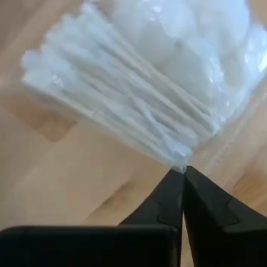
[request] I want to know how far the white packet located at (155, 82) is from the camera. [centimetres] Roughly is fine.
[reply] 12 centimetres
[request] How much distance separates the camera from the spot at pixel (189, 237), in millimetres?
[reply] 88 millimetres
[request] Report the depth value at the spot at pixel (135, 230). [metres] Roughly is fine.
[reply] 0.03 metres
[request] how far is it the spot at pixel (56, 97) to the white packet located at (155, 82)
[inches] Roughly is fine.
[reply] 2 inches
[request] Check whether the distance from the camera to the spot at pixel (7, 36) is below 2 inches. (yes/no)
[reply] no
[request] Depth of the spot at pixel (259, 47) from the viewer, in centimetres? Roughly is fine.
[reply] 12 centimetres
